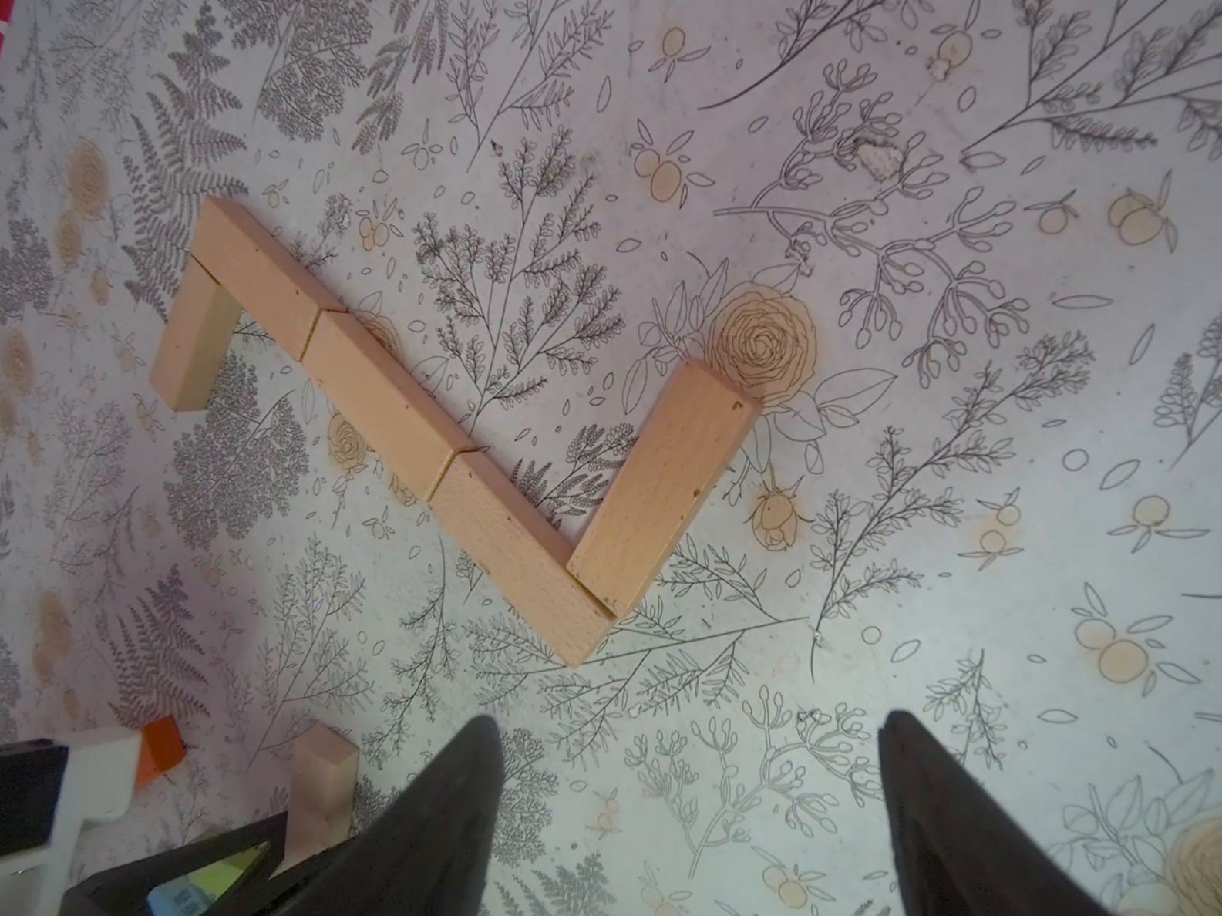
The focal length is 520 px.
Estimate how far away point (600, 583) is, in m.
0.196
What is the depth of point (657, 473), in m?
0.182
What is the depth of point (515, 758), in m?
0.240
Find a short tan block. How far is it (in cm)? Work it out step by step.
Pixel: (694, 432)
Edges: (594, 593), (725, 380)
Span in pixels = √((725 - 594)² + (593 - 380)²) = 250 px
Real span ≈ 9.0 cm
Distance from the camera = focal length · real span / span in pixels = 520 · 9.0 / 250 = 18.7 cm
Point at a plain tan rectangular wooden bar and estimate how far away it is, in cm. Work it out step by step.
Pixel: (242, 255)
Edges: (235, 298), (285, 247)
Span in pixels = √((285 - 235)² + (298 - 247)²) = 71 px
Real span ≈ 3.3 cm
Distance from the camera = focal length · real span / span in pixels = 520 · 3.3 / 71 = 24.2 cm
